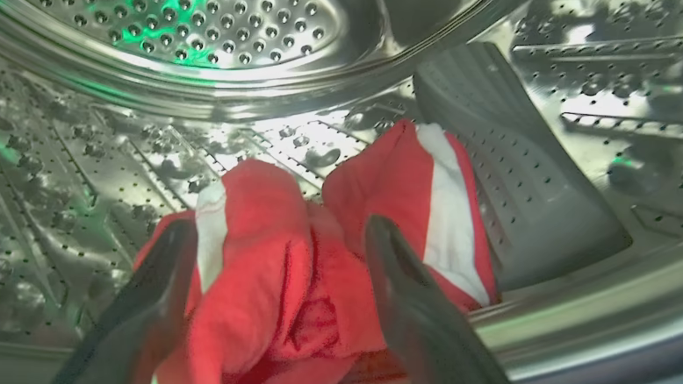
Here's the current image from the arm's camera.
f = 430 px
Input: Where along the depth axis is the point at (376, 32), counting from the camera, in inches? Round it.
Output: About 12in.
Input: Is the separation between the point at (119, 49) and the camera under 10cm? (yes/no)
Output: No
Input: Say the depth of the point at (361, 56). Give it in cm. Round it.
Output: 32cm.
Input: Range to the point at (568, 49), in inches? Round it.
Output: Around 10in.
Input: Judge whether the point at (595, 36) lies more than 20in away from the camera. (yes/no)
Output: No
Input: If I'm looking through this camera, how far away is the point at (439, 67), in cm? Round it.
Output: Looks like 27cm.
